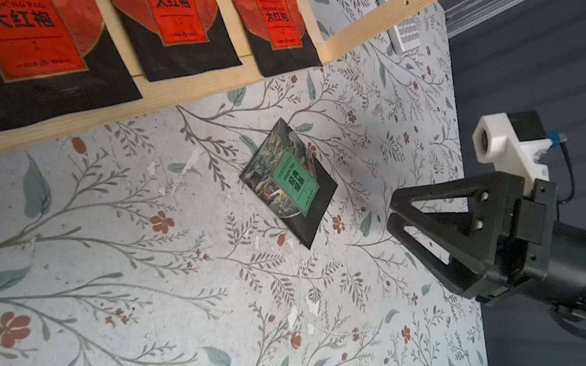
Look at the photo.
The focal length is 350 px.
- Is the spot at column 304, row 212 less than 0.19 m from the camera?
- No
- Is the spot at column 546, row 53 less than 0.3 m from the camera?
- No
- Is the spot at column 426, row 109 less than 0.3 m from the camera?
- No
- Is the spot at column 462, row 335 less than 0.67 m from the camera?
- Yes
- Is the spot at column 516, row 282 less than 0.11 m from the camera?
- No
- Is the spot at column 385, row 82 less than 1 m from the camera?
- Yes
